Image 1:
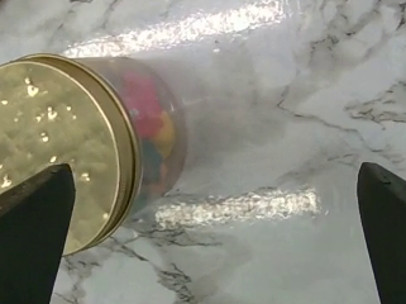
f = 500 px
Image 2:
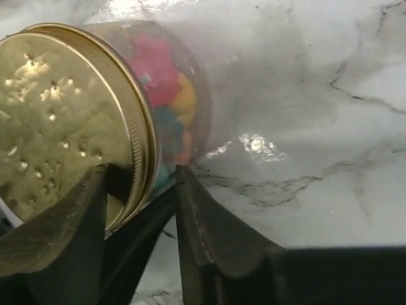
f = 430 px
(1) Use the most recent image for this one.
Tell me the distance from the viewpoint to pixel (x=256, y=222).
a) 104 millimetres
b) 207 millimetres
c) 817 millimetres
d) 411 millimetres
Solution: b
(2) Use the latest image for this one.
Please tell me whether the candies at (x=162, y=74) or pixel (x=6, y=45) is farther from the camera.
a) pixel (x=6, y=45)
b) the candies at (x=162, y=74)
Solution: b
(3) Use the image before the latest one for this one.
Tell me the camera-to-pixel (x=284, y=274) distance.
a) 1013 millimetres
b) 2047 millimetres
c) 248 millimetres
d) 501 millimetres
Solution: c
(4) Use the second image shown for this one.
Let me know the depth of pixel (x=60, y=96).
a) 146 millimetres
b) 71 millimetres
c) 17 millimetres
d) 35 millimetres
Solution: a
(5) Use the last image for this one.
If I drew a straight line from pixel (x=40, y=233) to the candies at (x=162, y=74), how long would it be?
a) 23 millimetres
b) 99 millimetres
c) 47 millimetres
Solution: b
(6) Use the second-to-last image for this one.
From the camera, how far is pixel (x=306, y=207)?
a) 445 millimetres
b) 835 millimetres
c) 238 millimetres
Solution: c
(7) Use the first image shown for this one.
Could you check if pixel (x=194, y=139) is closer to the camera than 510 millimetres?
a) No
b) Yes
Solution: b
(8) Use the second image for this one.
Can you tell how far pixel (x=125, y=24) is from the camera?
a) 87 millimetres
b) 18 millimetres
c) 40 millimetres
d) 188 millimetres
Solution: d
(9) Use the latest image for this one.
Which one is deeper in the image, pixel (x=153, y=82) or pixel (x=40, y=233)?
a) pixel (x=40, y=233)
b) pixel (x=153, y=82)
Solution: b
